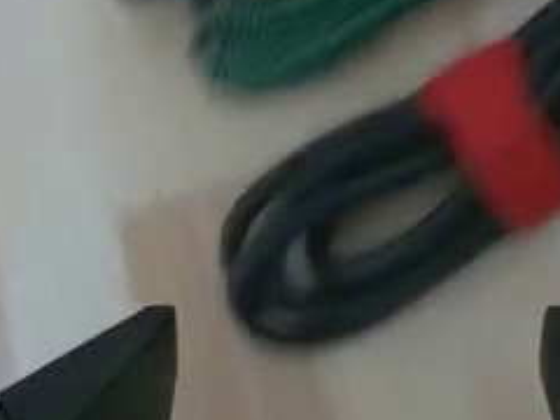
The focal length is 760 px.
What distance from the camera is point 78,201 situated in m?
0.181

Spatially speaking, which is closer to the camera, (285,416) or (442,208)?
(442,208)

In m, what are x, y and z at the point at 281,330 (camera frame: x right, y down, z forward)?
(0.000, 0.024, 0.153)

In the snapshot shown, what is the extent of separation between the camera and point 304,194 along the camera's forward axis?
14.9 centimetres

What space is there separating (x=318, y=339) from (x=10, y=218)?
0.084 metres

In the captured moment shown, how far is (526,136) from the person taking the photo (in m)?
0.128

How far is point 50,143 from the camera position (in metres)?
0.185

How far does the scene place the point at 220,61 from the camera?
16.0cm

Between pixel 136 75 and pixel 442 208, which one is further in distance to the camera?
pixel 136 75

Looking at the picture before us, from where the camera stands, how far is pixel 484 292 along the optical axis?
0.495 ft

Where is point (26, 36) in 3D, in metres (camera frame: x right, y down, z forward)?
(-0.063, -0.044, 0.190)

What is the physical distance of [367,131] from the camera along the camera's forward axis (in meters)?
0.146

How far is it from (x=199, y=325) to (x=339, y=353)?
3.2 centimetres

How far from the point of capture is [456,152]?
0.455 feet

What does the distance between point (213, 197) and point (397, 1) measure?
0.191 feet

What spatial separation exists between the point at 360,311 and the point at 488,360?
28mm

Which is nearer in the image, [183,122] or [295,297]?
[295,297]

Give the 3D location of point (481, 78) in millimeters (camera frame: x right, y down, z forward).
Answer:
(36, -23, 134)

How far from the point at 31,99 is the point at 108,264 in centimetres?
4.7

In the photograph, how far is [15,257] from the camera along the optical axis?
0.609ft

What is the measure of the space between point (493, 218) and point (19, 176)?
114 millimetres
